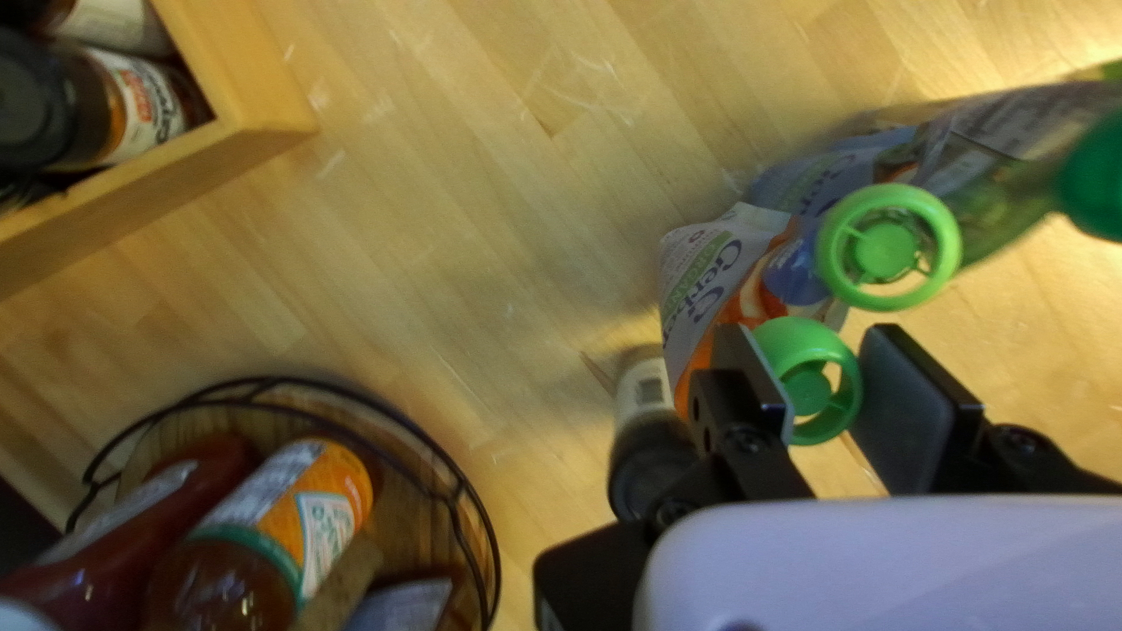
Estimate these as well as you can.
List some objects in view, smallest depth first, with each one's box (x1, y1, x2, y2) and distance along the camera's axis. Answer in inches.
- black spice jar: [0, 28, 207, 172]; 7.6 in
- green capped bottle: [874, 79, 1122, 266]; 7.7 in
- orange labeled sauce bottle: [0, 434, 260, 631]; 9.1 in
- orange labeled sauce bottle: [143, 437, 380, 631]; 9.2 in
- wooden box: [0, 0, 318, 299]; 10.1 in
- round wire-rimmed wooden tray: [67, 376, 501, 631]; 13.2 in

